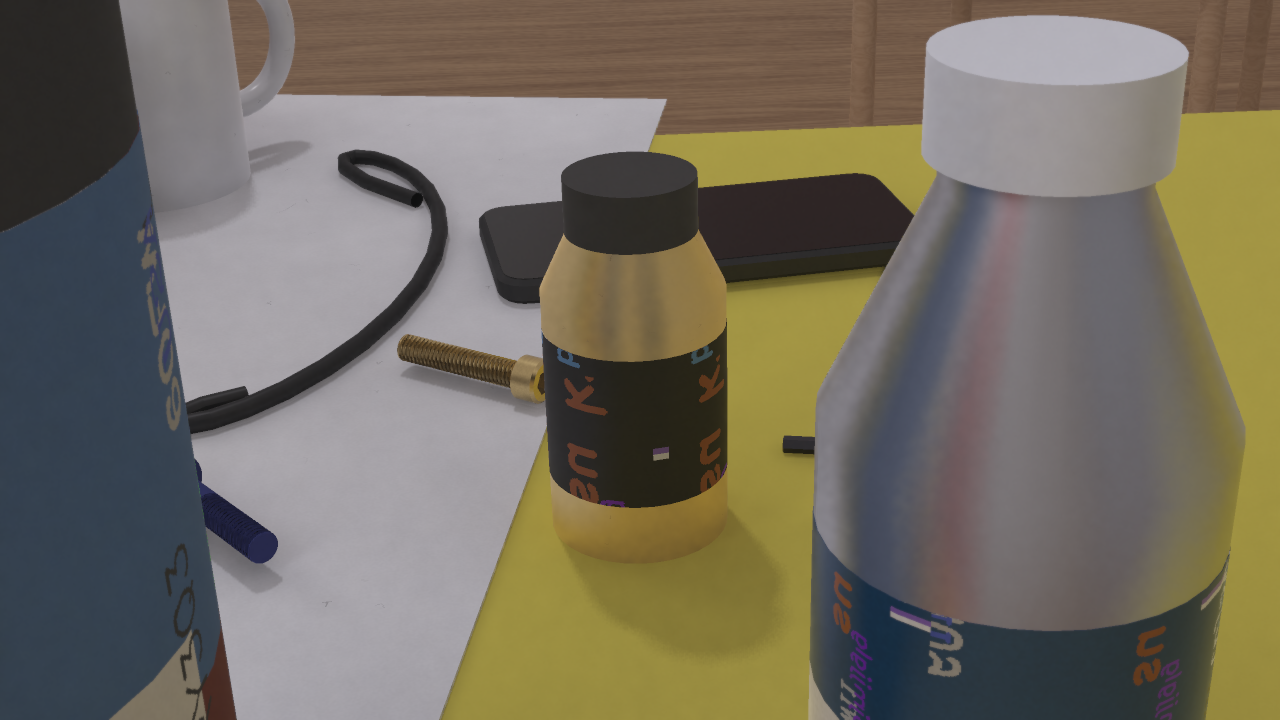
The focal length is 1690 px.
**Question:** Work out how much farther the bottle at (635, 363) lies from the camera than the point at (106, 454) does. Round it. Answer in a sentence.
**Answer:** Relative to the point at (106, 454), the bottle at (635, 363) is further back by 19 centimetres.

**Question:** how about the bolt at (478, 366), is it farther than 100 centimetres from the camera
**Answer:** No

**Question:** From the camera, how far is the point at (1196, 361)? Round it. Answer in a sentence.
**Answer:** Judging by eye, the point at (1196, 361) is 20 centimetres from the camera.

**Question:** how far is the bolt at (478, 366) from the bottle at (635, 363) in real life
Round it. Answer in a sentence.
**Answer:** Measured point to point, the bottle at (635, 363) and the bolt at (478, 366) are 11 centimetres apart.

**Question:** the depth at the point at (942, 316)? Round it. Answer in a sentence.
**Answer:** The camera is separated from the point at (942, 316) by 20 centimetres.

